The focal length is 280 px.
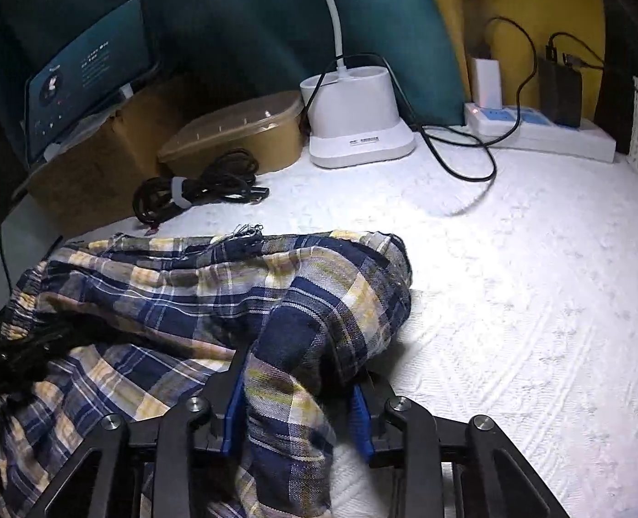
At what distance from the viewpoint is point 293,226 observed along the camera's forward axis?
0.650ft

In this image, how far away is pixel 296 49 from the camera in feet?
0.81

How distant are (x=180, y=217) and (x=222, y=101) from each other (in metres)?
0.19

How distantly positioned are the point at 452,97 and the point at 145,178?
13.32 inches

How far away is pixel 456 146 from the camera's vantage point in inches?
9.06

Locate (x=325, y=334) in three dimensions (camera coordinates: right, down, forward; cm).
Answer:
(0.2, 2.2, 8.2)

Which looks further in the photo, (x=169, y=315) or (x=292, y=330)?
(x=169, y=315)

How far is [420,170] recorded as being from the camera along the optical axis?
21.4cm

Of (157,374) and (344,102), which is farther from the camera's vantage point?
(344,102)

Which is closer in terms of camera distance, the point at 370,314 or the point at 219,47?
the point at 370,314

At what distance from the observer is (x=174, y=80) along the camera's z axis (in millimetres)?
280

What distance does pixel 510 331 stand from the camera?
0.11 metres

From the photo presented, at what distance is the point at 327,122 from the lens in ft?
0.84

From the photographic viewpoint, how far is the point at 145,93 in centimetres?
23.4

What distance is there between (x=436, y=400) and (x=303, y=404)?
0.203 feet

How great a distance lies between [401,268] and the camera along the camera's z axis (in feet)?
0.35

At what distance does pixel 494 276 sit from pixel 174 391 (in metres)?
0.16

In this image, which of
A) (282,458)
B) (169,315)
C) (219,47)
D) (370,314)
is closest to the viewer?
(282,458)

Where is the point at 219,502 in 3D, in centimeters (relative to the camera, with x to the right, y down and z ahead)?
(-3.1, 7.9, 6.2)

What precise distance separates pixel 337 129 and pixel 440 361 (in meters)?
0.23

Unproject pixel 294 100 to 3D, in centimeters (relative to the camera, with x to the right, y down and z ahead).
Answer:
(-2.1, -15.9, 25.1)

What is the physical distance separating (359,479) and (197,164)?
0.929ft

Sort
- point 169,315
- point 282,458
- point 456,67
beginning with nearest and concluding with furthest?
point 282,458, point 169,315, point 456,67
